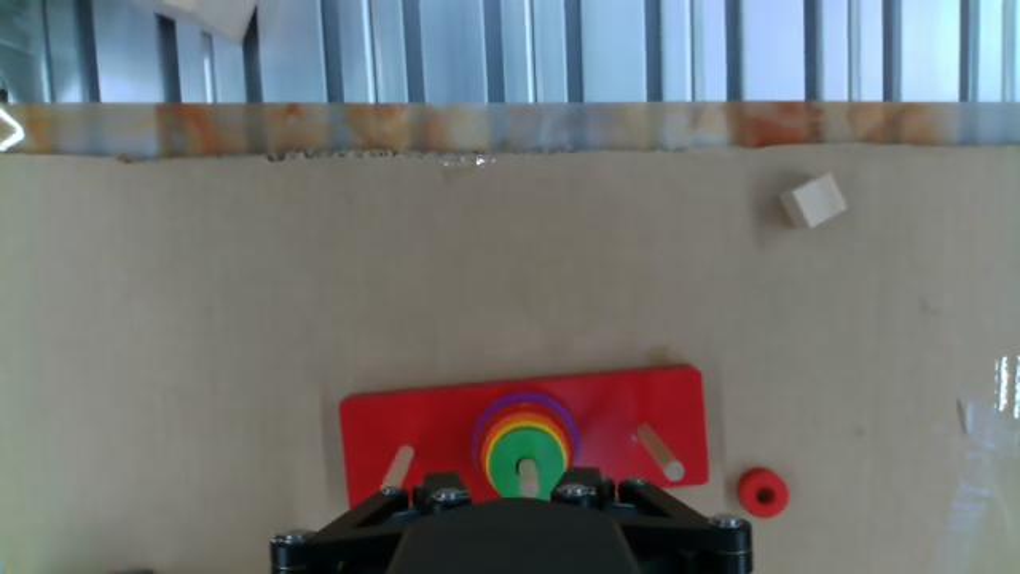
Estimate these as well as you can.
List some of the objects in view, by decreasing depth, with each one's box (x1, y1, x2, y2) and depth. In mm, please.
- red ring: [738, 467, 789, 518], 373 mm
- red peg board: [339, 367, 709, 505], 357 mm
- wooden block: [781, 174, 848, 228], 342 mm
- red ring: [478, 410, 572, 466], 331 mm
- green ring: [489, 427, 566, 499], 320 mm

